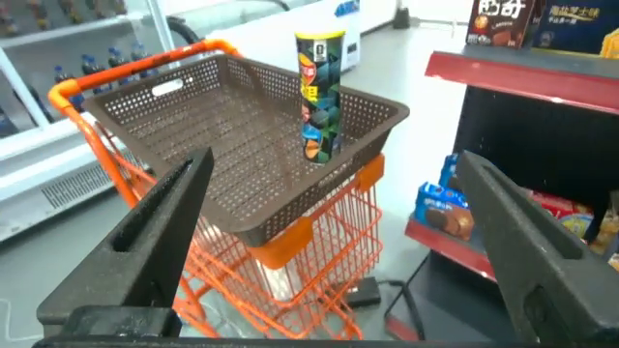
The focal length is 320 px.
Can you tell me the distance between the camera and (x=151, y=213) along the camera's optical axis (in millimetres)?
92

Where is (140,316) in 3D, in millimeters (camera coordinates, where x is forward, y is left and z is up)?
(64, 34, -28)

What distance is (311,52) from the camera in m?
0.416

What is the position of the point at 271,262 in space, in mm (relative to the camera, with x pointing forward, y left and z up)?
(433, 53, -117)

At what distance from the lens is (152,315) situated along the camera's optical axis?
0.211 feet

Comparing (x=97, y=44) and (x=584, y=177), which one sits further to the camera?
(x=97, y=44)

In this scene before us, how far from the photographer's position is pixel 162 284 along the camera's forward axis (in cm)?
8.3

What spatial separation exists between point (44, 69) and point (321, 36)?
5.094 feet

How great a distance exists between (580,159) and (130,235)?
0.868 metres

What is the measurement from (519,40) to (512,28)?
0.078 feet

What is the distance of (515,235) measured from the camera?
0.090 meters

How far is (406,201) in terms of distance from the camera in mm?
1540

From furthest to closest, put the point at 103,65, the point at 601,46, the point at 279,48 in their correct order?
1. the point at 279,48
2. the point at 103,65
3. the point at 601,46

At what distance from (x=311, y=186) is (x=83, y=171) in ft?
5.243

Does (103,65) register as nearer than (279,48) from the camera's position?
Yes

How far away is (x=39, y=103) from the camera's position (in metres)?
1.417

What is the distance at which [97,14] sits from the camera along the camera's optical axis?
4.630 feet
